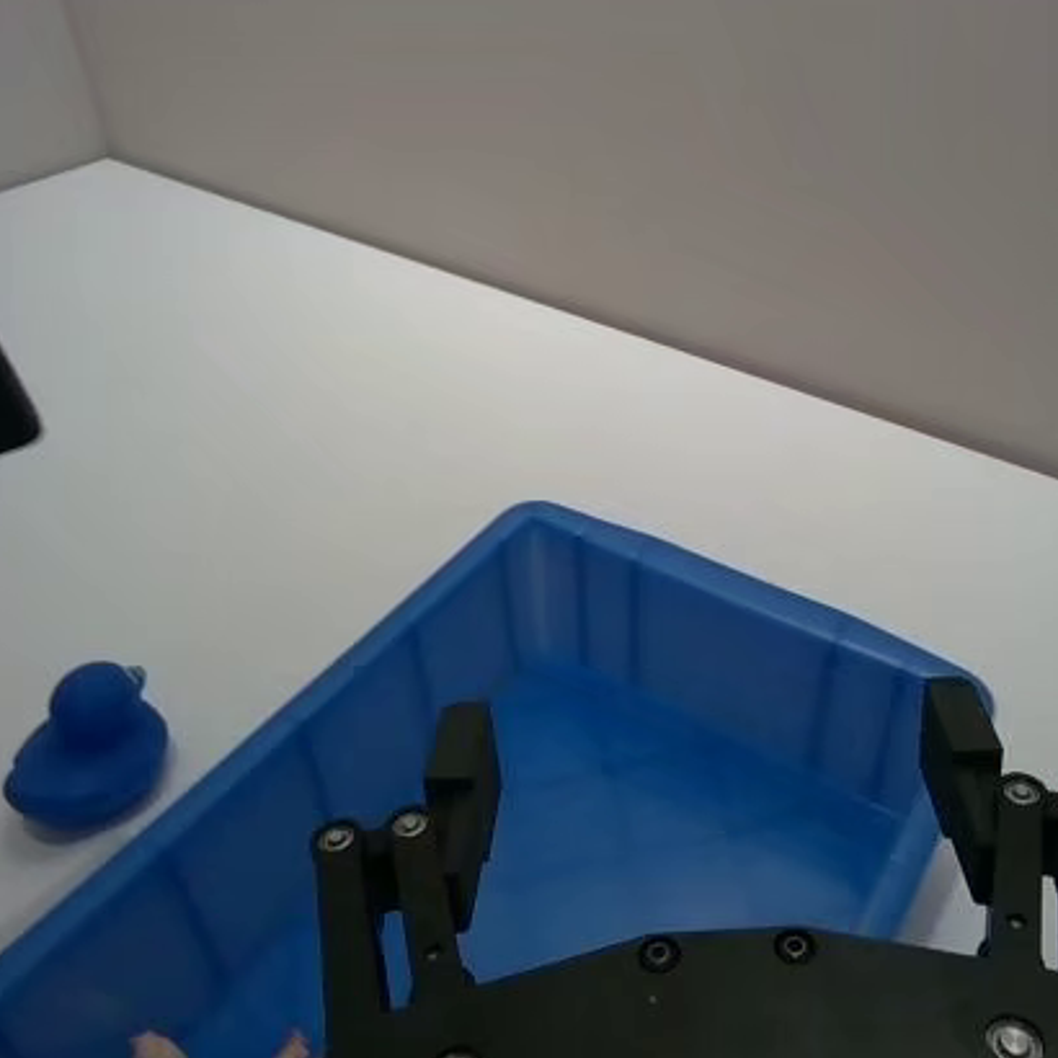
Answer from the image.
Tell me the width of the blue doll in the real world. (in millimetres) A rough figure will do.
Answer: 43 mm
Depth of the blue doll from the viewer, in millimetres? A rough figure will do.
Answer: 330 mm
